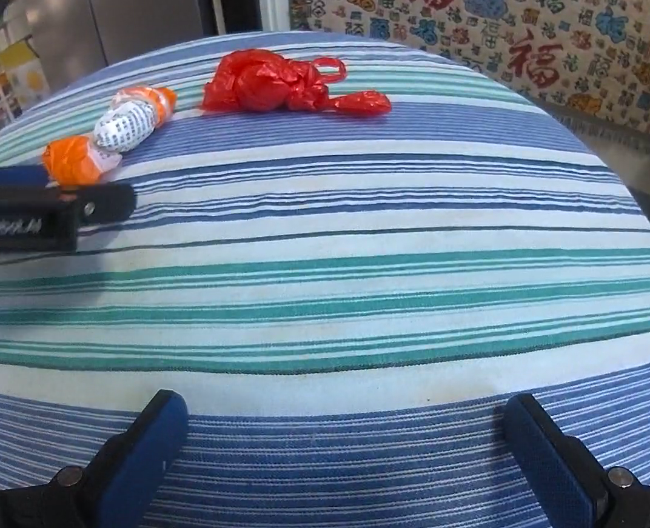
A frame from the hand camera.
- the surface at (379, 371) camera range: 11.7 cm
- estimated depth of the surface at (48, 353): 12.4 cm
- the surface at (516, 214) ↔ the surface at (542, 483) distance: 12.5 cm
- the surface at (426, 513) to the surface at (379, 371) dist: 4.8 cm
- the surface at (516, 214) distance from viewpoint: 16.1 cm
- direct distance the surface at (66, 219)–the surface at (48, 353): 5.8 cm
